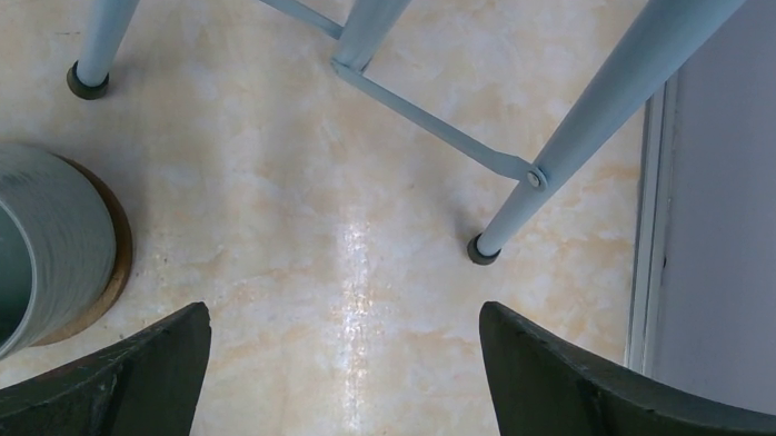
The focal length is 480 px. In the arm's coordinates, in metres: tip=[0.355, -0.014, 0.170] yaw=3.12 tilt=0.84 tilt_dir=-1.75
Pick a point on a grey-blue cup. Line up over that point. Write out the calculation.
Grey-blue cup: at (1, 233)
Spot straight below the gripper: (306, 267)
Error right in the picture: about -0.166 m
Error up in the picture: about 0.021 m
Picture right, in the arm's axes = (cos(yaw), sin(yaw)) = (cos(3.12), sin(3.12)) = (-1.000, 0.022)
Picture up, in the arm's axes = (-sin(yaw), cos(yaw)) = (-0.022, -1.000)
Move = error right * picture right + error up * picture up = -0.166 * (-1.000, 0.022) + 0.021 * (-0.022, -1.000) = (0.166, -0.025) m
Target = tip + move = (0.355, -0.014) + (0.166, -0.025) = (0.521, -0.039) m
Length of the move = sqrt(0.166^2 + (-0.025)^2) = 0.168 m
Lined up before moving (within 0.02 m)? 0.168 >= 0.02, so no
